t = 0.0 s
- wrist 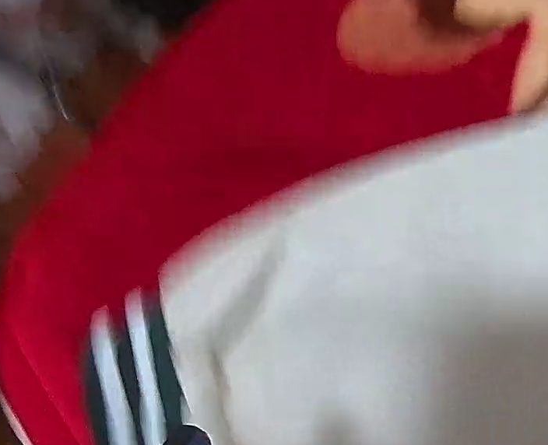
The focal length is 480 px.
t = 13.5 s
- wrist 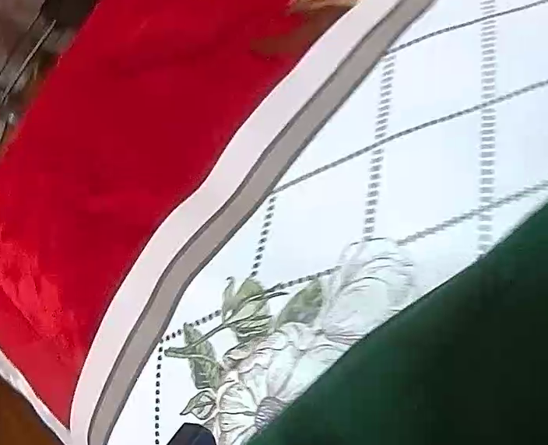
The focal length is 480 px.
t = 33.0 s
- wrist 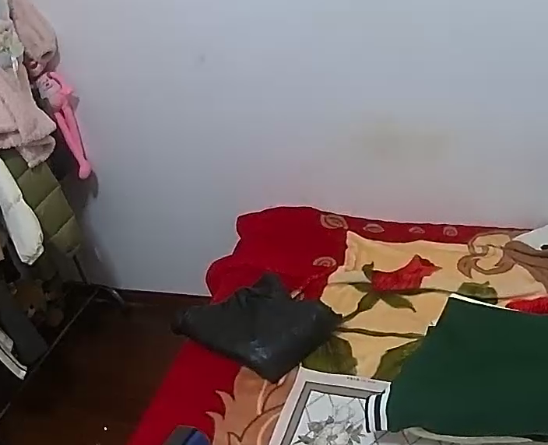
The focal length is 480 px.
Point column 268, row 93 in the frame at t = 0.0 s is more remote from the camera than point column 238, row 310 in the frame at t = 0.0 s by 5.3 centimetres.
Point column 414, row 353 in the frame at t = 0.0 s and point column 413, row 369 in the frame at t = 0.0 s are 0.6 centimetres apart.
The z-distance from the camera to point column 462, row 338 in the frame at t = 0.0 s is 16.1 centimetres.
